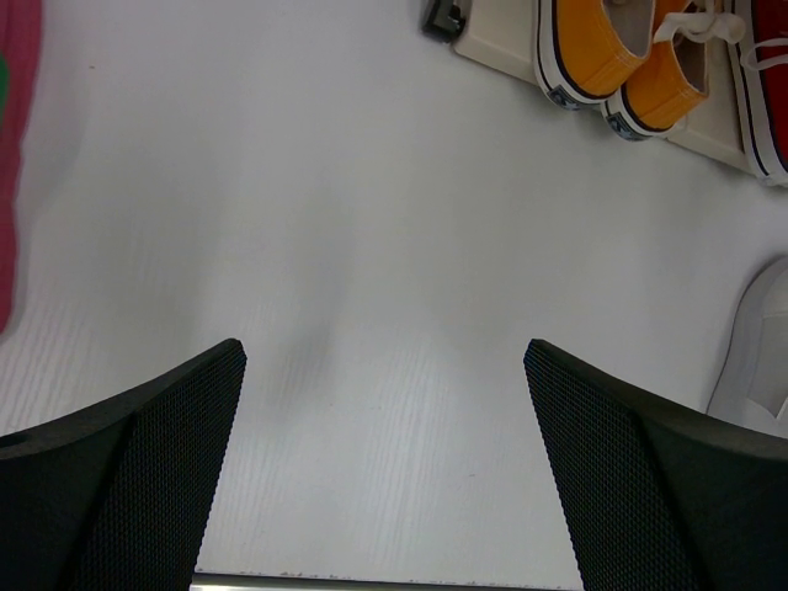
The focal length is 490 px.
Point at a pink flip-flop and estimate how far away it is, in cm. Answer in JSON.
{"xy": [26, 67], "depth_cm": 27.1}
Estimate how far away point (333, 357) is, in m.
0.333
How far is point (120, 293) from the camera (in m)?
0.291
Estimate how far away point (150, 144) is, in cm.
30.2
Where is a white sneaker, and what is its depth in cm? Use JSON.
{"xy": [751, 393], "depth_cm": 43.4}
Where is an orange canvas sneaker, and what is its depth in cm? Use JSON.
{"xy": [592, 43], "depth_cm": 33.0}
